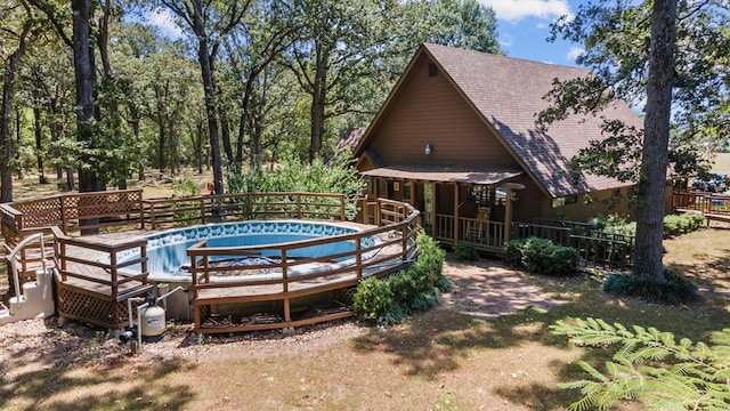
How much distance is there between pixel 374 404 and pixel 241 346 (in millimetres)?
2766

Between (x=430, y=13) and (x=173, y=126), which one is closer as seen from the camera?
(x=430, y=13)

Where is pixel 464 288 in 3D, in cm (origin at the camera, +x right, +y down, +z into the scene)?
(240, 199, 1098)

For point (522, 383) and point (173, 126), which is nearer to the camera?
point (522, 383)

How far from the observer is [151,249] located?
1251 cm

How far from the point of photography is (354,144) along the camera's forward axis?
24.2m

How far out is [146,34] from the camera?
3575cm

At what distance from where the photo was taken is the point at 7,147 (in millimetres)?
17594

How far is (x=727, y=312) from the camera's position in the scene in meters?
9.12

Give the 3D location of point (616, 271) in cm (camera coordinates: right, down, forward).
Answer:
(667, 174, 1212)

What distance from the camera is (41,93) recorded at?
29.5 meters

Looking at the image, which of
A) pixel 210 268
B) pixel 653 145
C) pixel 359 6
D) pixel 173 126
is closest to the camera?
pixel 210 268

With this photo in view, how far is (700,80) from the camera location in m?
11.3

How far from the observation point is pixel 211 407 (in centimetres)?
558

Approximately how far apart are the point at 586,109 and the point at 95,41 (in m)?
19.1

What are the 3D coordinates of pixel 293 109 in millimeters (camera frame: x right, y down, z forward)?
(-5383, -7278, 34500)

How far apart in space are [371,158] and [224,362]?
14.0 m

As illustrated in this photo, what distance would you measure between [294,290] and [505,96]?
1225 centimetres

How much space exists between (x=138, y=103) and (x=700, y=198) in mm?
24629

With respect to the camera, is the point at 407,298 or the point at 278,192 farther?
the point at 278,192

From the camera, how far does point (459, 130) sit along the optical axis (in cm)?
1661

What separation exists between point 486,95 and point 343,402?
13185 mm

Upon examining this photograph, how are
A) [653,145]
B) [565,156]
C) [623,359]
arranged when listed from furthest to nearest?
[565,156]
[653,145]
[623,359]
